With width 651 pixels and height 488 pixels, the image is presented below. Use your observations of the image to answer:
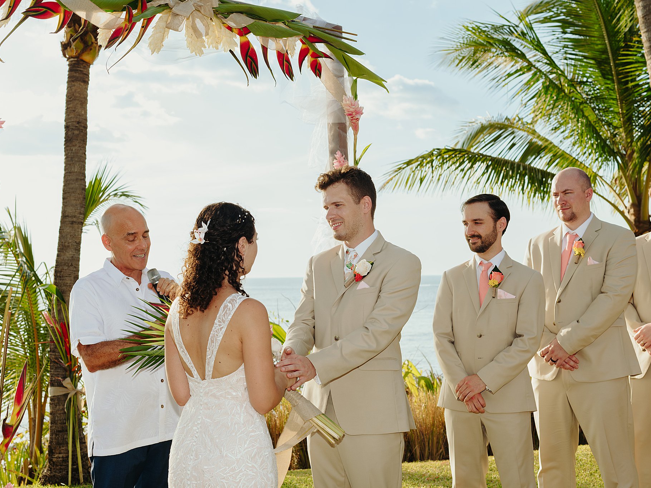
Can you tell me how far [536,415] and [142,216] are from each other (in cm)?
332

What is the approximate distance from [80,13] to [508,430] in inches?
138

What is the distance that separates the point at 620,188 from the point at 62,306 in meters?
10.1

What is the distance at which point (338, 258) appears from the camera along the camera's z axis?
3864 millimetres

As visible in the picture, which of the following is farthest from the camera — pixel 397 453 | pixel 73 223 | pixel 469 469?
pixel 73 223

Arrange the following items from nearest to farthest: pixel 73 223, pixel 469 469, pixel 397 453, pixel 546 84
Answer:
pixel 397 453 → pixel 469 469 → pixel 73 223 → pixel 546 84

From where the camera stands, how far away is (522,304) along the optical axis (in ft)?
13.7

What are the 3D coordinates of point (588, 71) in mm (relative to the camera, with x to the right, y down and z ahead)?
(4670, -3066, 10993)

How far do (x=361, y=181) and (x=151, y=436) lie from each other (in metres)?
1.99

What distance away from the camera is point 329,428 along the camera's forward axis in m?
3.25

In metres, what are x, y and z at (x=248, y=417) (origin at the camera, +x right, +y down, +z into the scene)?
(-0.36, 0.81, 2.86)

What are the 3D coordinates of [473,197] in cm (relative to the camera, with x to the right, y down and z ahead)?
(106, -33, 442)

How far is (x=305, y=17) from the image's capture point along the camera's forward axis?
3.89 metres

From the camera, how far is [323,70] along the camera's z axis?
13.8ft

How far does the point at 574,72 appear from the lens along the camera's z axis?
11164 millimetres

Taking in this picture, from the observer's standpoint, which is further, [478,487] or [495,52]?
[495,52]

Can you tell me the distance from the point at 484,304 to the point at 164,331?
217 cm

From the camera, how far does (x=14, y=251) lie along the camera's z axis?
7.12m

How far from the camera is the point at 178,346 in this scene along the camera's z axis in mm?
2881

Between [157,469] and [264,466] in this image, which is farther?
[157,469]

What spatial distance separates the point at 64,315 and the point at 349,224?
394 centimetres

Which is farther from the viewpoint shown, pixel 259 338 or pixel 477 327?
pixel 477 327

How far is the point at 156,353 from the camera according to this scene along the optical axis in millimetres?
3447
